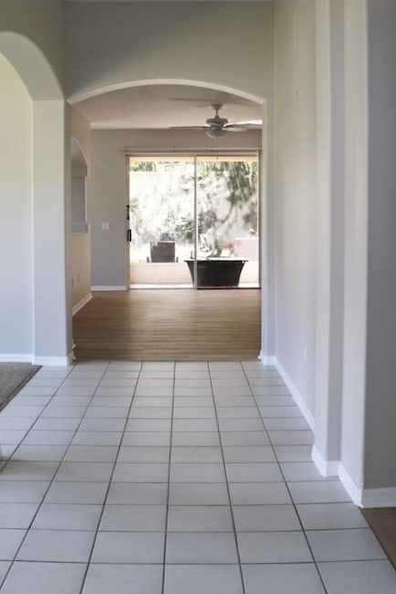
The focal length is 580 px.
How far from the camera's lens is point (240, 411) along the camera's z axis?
3887mm

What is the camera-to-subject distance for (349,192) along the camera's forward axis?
2646 mm

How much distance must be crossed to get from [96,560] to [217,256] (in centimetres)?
811

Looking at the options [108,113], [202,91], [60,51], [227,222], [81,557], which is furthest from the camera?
[227,222]

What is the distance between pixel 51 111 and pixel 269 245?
2167 millimetres

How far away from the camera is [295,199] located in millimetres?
4038

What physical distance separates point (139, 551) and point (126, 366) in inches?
107

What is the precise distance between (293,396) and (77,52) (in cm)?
321

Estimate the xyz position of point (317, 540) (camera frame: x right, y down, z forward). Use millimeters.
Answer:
(467, 950, 2399)

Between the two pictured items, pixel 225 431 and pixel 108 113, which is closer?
pixel 225 431

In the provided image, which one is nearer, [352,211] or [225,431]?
[352,211]

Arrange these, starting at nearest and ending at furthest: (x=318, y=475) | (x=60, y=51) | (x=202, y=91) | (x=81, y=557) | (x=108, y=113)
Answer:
1. (x=81, y=557)
2. (x=318, y=475)
3. (x=60, y=51)
4. (x=202, y=91)
5. (x=108, y=113)

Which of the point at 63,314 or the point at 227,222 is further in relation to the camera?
the point at 227,222

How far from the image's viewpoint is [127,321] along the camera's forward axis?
694 centimetres

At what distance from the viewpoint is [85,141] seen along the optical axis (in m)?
8.18

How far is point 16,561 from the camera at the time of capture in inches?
88.1

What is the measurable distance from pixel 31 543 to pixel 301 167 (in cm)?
268

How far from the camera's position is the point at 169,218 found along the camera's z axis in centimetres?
1000

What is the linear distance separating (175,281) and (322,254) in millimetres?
7479

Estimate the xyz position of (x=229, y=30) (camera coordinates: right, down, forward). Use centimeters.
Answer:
(26, -220, 461)

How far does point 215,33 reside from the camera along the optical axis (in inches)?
181

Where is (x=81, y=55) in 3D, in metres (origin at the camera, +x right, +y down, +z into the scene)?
(-0.97, -2.00, 4.60)

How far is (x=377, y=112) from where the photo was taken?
7.86 feet
